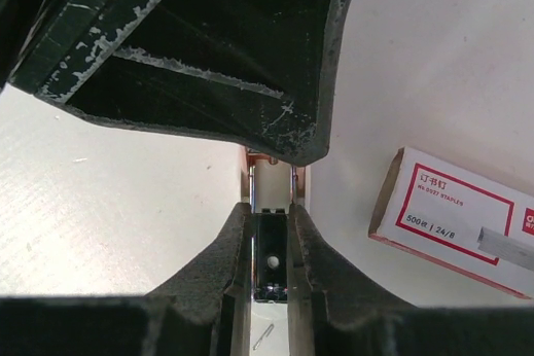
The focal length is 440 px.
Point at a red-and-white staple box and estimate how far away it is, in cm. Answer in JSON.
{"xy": [465, 221], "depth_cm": 16.8}
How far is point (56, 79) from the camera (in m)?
0.079
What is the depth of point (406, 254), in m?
0.183
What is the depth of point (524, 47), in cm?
19.3
